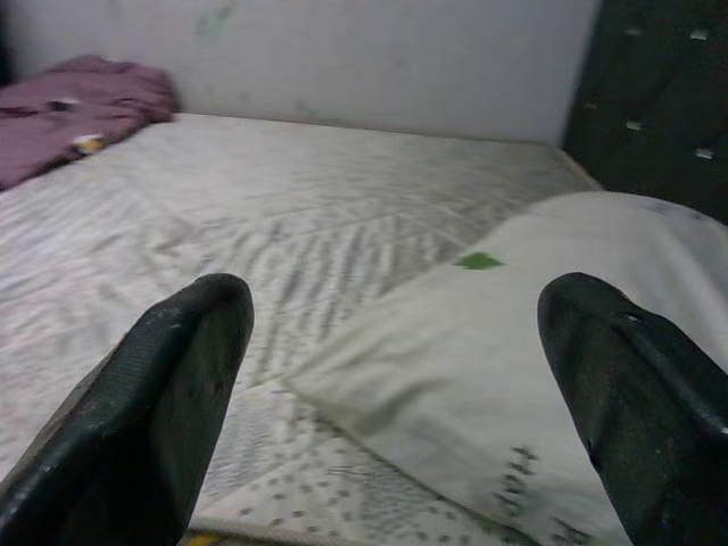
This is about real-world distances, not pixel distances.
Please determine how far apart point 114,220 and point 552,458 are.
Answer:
Around 78 cm, point to point.
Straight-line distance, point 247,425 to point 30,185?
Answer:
Roughly 79 cm.
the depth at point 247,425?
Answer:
Depth: 45 cm.
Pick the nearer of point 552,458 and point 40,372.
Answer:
It looks like point 552,458 is nearer.
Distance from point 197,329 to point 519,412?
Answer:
approx 31 cm
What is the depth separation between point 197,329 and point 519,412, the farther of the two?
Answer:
Roughly 26 cm.
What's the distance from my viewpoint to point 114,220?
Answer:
About 81 cm.
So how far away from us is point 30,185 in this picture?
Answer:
91 cm or so.
